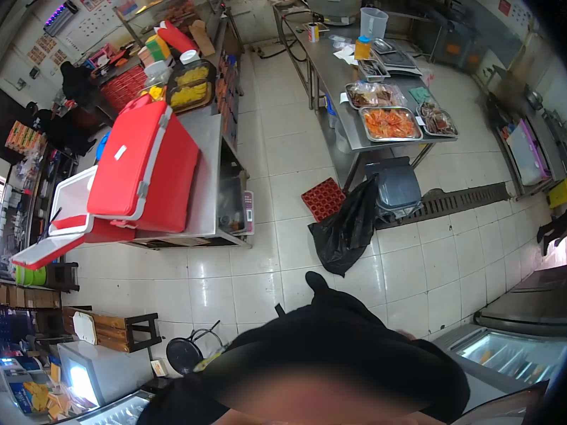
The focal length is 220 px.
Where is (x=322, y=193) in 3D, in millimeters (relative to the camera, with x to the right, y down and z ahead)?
(292, -147, 1640)

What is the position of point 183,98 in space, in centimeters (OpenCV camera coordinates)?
(-60.8, -72.3, 113.1)

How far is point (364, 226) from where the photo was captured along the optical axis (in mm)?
1322

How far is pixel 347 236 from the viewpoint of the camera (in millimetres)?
1394

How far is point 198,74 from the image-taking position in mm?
1230

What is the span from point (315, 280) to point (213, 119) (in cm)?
127.3

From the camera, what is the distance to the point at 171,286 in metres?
1.661

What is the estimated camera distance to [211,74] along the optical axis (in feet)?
3.967

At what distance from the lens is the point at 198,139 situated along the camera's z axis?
1.081m

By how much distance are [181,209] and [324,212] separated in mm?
1026

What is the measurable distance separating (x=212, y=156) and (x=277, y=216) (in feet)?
2.708

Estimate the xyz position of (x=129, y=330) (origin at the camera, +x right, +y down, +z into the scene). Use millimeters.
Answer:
(-1192, 950, 1223)

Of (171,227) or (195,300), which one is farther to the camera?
(195,300)

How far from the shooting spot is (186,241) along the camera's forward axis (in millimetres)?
1493

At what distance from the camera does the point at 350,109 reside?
3.251 feet

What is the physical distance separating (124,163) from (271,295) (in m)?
1.319

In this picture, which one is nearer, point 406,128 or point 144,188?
point 144,188

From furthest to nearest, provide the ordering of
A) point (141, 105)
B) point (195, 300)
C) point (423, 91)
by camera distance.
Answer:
point (195, 300) > point (423, 91) > point (141, 105)

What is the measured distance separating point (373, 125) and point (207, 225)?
2.918 feet

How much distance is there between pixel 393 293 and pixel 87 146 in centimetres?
413.3

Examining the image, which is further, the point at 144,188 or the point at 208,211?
the point at 208,211

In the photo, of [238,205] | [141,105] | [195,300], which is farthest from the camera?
[195,300]

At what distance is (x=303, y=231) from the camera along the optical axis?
1.694 metres
